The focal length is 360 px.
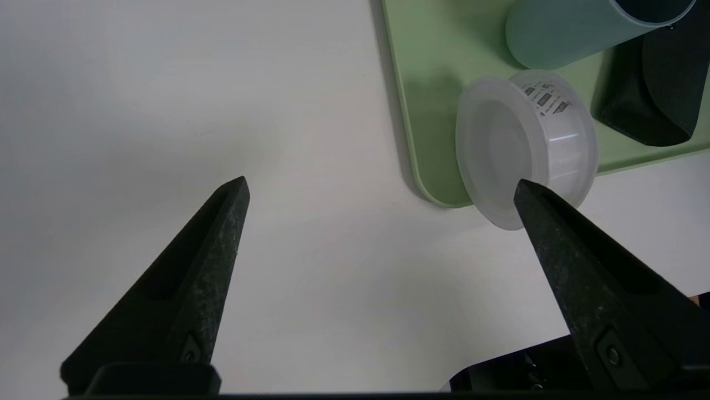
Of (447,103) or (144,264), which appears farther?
(447,103)

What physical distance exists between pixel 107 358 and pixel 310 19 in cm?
27.3

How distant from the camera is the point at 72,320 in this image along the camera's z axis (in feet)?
0.82

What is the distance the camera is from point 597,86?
320 millimetres

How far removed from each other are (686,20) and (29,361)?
566 millimetres

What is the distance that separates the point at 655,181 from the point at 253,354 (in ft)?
1.30

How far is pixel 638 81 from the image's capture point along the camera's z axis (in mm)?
299

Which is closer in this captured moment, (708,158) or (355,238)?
(355,238)

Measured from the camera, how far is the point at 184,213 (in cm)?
26.3

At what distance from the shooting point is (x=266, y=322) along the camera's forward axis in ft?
0.91

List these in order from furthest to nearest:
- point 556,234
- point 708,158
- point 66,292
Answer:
point 708,158, point 66,292, point 556,234

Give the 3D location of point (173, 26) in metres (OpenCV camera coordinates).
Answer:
(-0.132, -0.127, 0.258)

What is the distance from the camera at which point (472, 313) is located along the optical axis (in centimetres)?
30.8

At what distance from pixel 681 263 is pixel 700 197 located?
0.222ft

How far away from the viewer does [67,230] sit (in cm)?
24.9

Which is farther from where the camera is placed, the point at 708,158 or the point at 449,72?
the point at 708,158

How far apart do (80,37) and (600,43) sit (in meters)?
0.36

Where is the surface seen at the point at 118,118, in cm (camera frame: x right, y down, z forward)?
(-16.9, -6.0, 25.3)

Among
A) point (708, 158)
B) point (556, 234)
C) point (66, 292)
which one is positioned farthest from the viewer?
point (708, 158)

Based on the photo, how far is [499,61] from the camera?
0.30 meters

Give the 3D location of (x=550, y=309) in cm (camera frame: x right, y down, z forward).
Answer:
(17.8, 9.7, 32.3)

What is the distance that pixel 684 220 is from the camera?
346 millimetres
